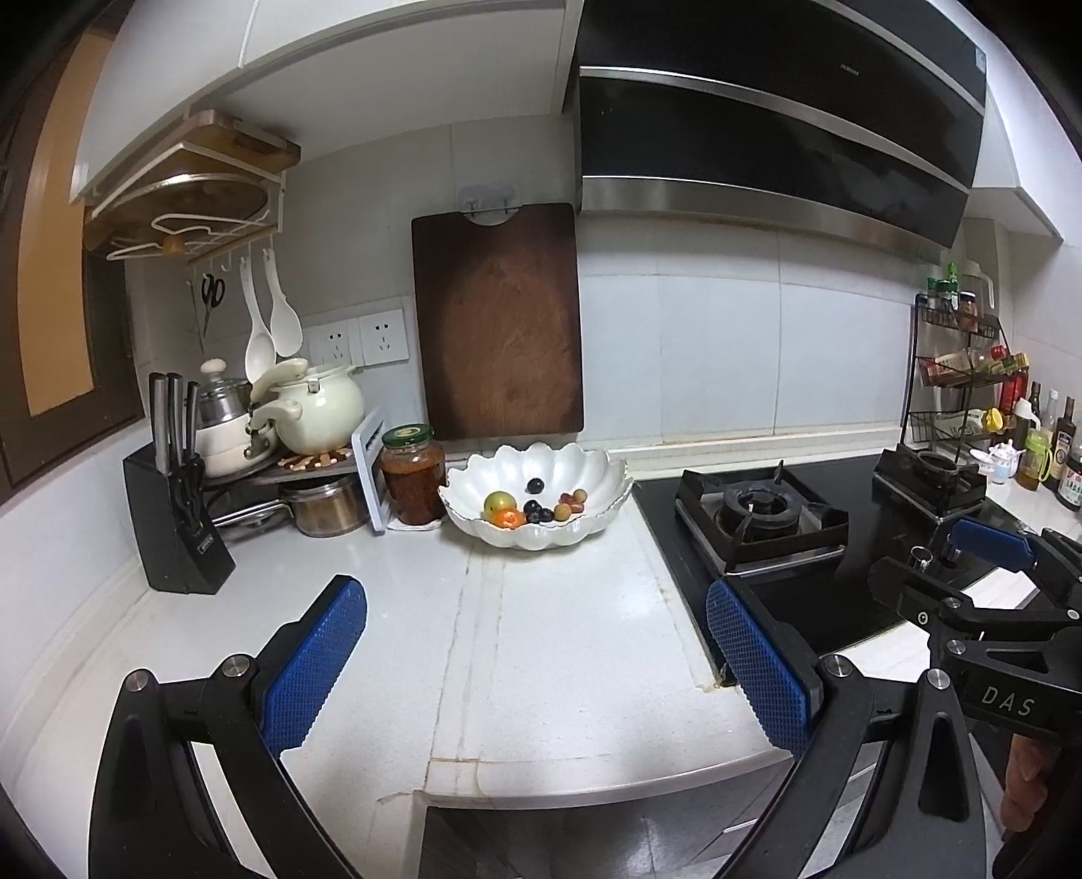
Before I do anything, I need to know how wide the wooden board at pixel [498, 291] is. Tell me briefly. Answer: 266 millimetres
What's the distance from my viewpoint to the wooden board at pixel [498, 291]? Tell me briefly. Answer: 631 millimetres from the camera.
